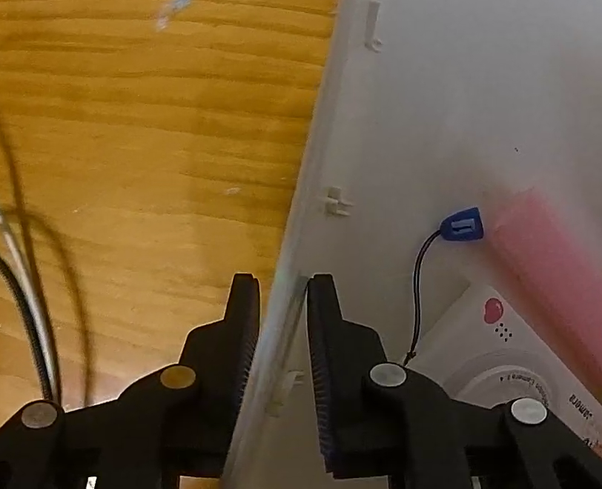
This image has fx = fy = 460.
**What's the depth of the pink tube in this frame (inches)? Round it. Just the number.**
5

